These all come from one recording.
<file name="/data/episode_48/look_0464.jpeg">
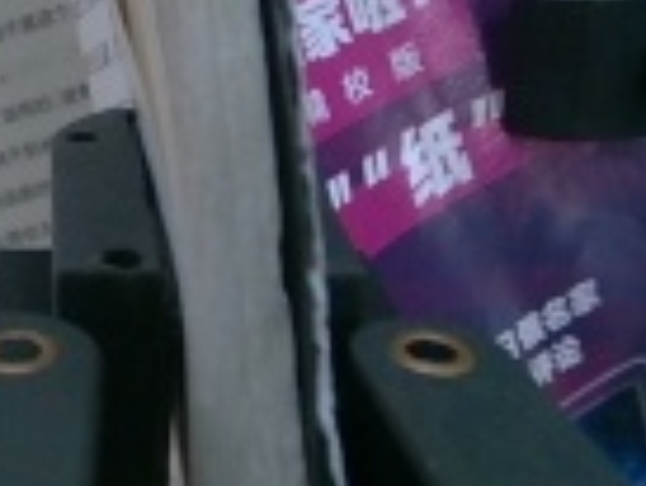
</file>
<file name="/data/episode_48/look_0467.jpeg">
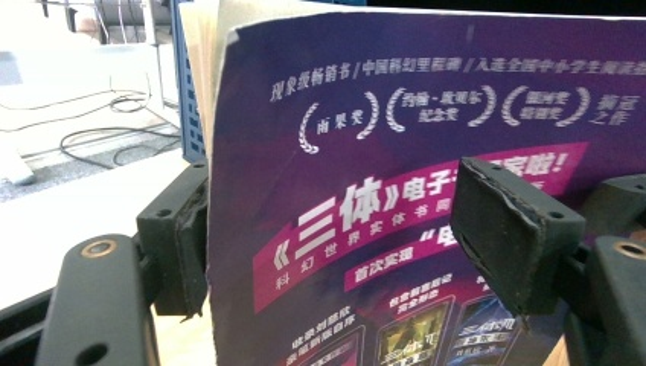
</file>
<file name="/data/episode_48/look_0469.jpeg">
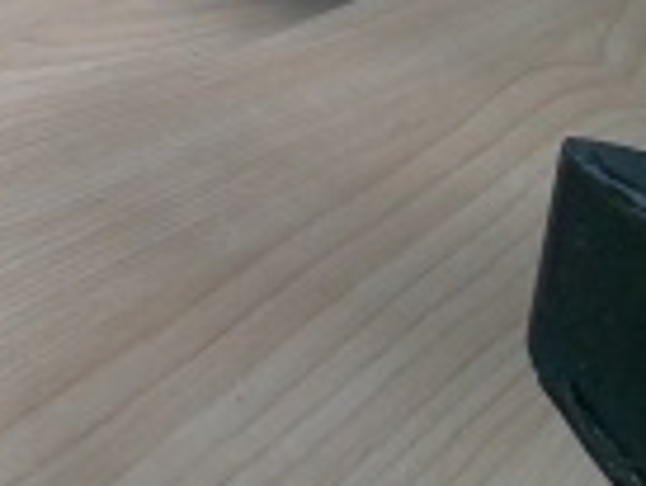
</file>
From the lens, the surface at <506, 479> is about 24 cm away.
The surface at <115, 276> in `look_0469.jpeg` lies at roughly 24 cm from the camera.
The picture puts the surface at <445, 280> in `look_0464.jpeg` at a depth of 17 cm.
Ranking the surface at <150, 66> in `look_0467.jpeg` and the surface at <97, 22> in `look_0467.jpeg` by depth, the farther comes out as the surface at <97, 22> in `look_0467.jpeg`.
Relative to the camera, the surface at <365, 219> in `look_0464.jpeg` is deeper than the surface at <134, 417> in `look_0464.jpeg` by 8 cm.
